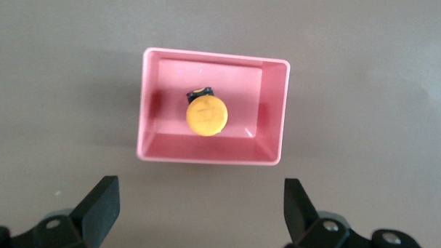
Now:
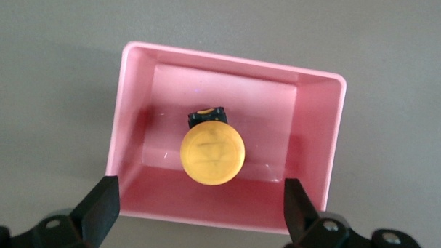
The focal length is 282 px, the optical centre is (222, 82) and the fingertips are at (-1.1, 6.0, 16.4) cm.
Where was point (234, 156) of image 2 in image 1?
[221, 116]
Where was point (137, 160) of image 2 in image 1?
[152, 129]
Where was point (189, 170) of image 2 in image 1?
[192, 127]
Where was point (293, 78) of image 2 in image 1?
[258, 63]
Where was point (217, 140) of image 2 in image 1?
[209, 107]
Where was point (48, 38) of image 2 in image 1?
[77, 45]
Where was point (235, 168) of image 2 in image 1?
[222, 123]
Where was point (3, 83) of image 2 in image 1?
[46, 81]
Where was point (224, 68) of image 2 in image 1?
[209, 60]
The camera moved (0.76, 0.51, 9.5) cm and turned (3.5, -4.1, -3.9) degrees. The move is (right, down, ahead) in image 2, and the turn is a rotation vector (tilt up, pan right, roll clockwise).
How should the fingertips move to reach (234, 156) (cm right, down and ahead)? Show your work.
Match in image 1: (221, 116)
Lens distortion: small
Corrected for the turn = (221, 116) rotated by (-3.5, 4.1, 3.9) degrees = (238, 134)
Shift in y = 134 - 156 = -22 px
Pixels from centre = 134 - 82 = 52 px
Depth = (focal length * move down - pixels from centre * move ahead) / shift = (282 * 0.51 - 52 * 9.5) / (-22) = (143.82 - 494) / (-22) = -350.18 / (-22) = 15.9 cm
Right of the camera = (x - centre x) * depth / focal length = (234 - 222) * 15.9 / 282 = 0.7 cm
Down from the camera = (y - centre y) * depth / focal length = (156 - 82) * 15.9 / 282 = 4.2 cm
Offset = (right, down, depth) - fingertips = (0.7, 4.2, 15.9) - (-1.1, 6.0, 16.4) = (1.8, -1.8, -0.5) cm
Between the fingers? no
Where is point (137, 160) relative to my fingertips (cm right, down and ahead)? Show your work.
Match in image 1: (152, 129)
Lens distortion: small
Corrected for the turn = (152, 129) rotated by (-3.5, 4.1, 3.9) degrees = (169, 142)
Shift in x = 169 - 137 = 32 px
Pixels from centre = 169 - 222 = -53 px
Depth = (focal length * move right - pixels from centre * move ahead) / shift = (282 * 0.76 - (-53) * 9.5) / 32 = (214.32 - (-503.5)) / 32 = 717.82 / 32 = 22.4 cm
Right of the camera = (x - centre x) * depth / focal length = (137 - 222) * 22.4 / 282 = -6.8 cm
Down from the camera = (y - centre y) * depth / focal length = (160 - 82) * 22.4 / 282 = 6.2 cm
Offset = (right, down, depth) - fingertips = (-6.8, 6.2, 22.4) - (-1.1, 6.0, 16.4) = (-5.7, 0.2, 6.0) cm
Between the fingers? no
